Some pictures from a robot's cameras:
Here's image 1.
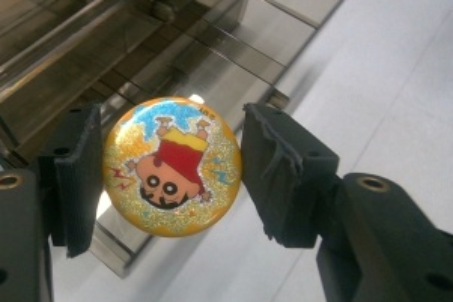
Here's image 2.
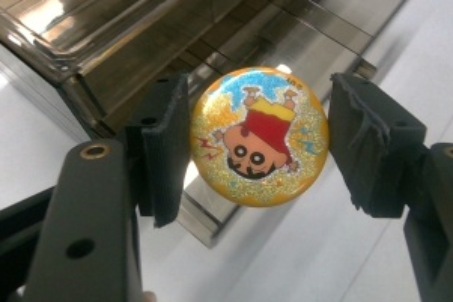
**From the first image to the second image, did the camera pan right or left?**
left

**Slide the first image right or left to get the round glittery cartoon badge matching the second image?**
right

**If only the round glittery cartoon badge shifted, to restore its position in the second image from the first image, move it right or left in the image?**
right

